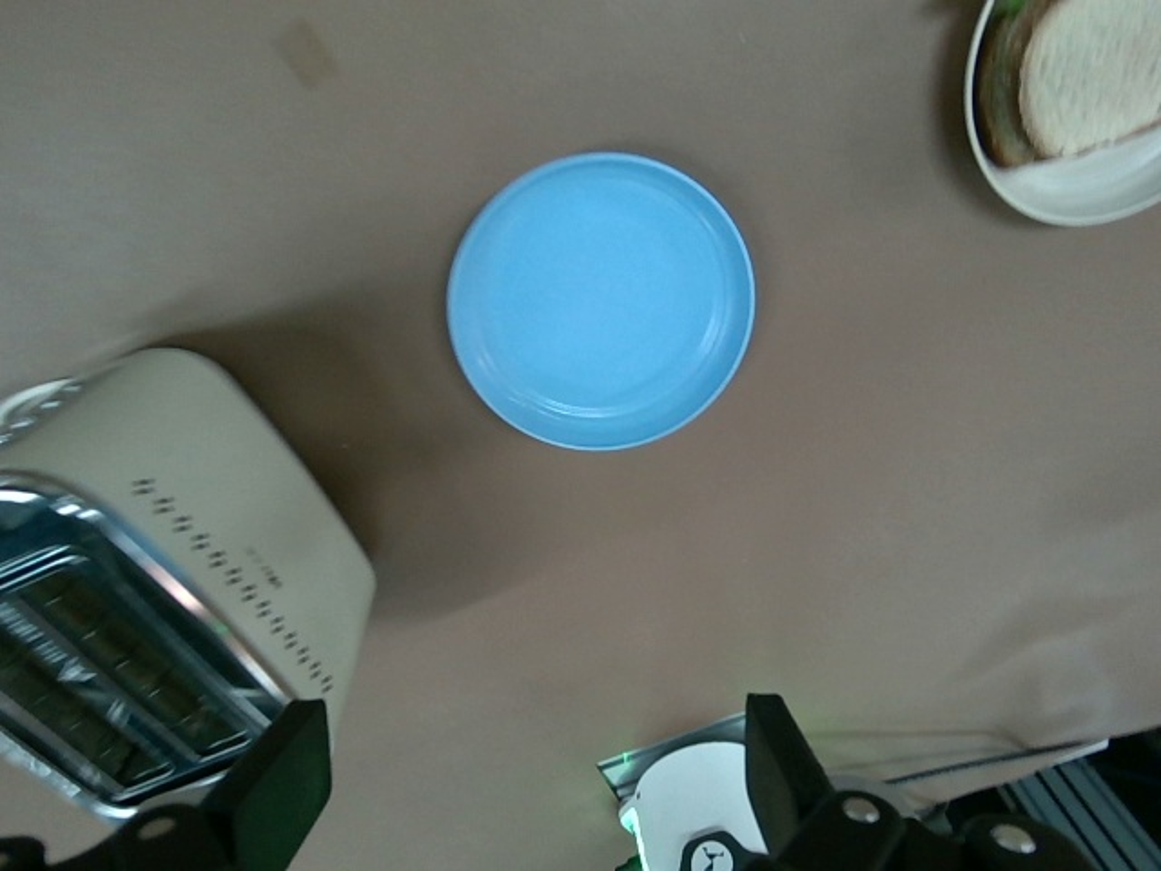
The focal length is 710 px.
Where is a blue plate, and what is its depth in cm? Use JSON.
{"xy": [603, 285], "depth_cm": 46.5}
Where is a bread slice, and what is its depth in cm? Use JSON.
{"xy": [1071, 68], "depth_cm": 41.3}
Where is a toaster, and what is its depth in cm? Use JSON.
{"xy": [187, 585], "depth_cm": 35.2}
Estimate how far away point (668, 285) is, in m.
0.467
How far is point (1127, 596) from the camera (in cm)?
65.9
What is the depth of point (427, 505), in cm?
54.3
